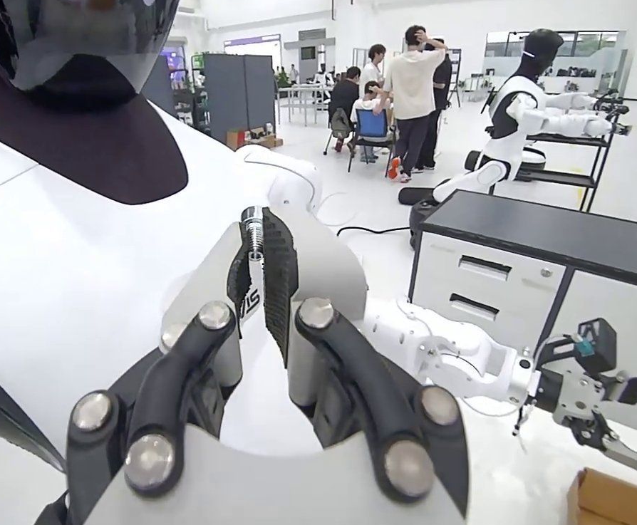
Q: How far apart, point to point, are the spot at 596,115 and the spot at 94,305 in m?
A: Approx. 1.959 metres.
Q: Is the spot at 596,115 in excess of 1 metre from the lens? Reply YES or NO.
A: YES.
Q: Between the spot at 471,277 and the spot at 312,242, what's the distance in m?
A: Approx. 0.894 metres.
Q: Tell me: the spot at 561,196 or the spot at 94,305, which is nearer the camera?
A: The spot at 94,305.
